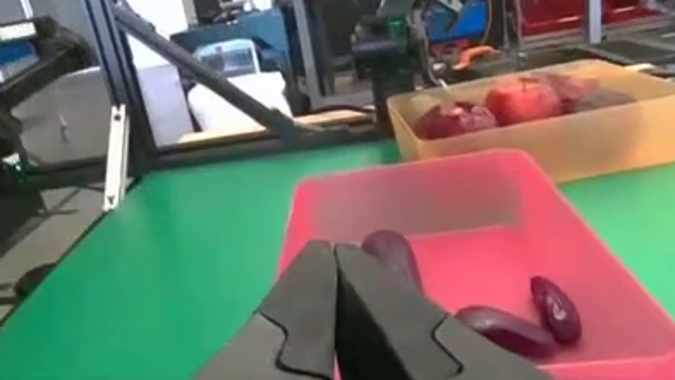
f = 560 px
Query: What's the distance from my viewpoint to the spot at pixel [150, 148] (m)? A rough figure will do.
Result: The depth is 0.77m.
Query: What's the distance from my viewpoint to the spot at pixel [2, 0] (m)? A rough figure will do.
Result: The depth is 3.43m.
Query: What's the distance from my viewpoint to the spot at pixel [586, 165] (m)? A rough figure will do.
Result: The depth is 0.54m.
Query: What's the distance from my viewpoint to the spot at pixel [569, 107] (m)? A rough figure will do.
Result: The depth is 0.58m.
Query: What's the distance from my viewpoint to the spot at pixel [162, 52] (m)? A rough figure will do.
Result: The depth is 0.71m.
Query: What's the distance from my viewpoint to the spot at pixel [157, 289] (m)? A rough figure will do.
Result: The depth is 0.48m.
